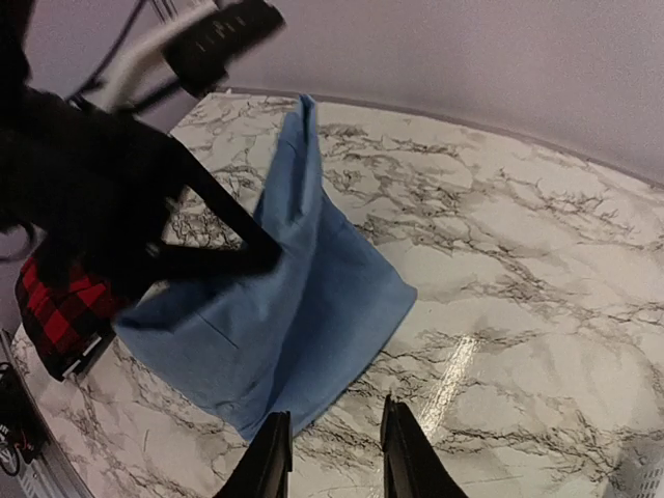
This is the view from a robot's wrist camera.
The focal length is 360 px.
[request] Under 23 centimeters from the camera, point (427, 394)?
[reply] No
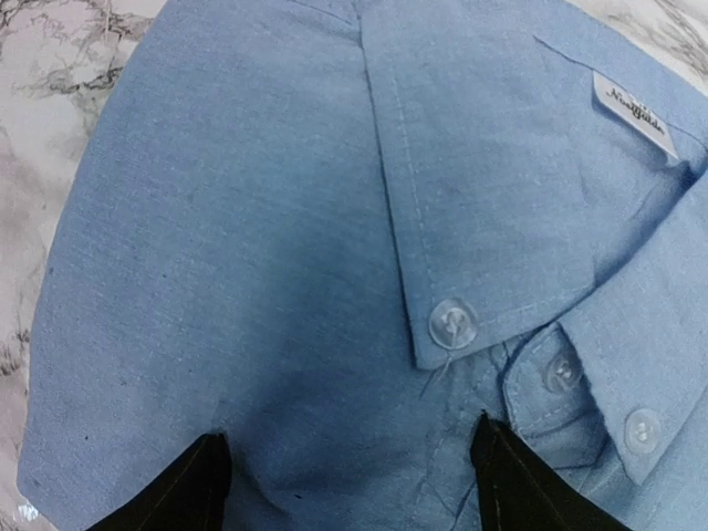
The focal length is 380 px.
[request] Under 5.8 centimeters from the camera, point (267, 146)?
[reply] No
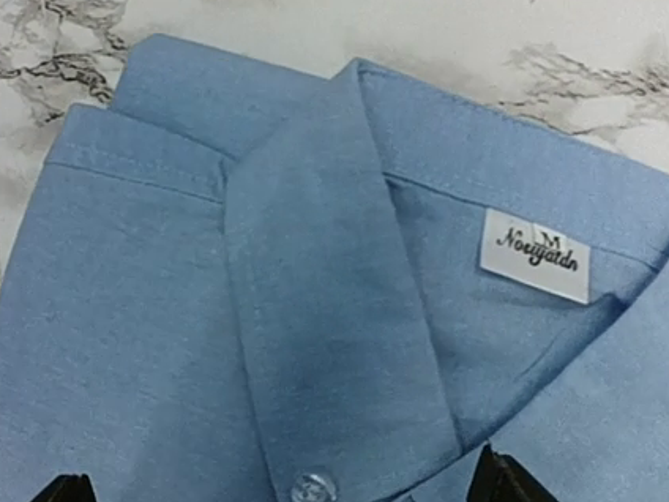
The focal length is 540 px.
[request] Under 6.2 centimeters from the camera, point (581, 258)?
[reply] No
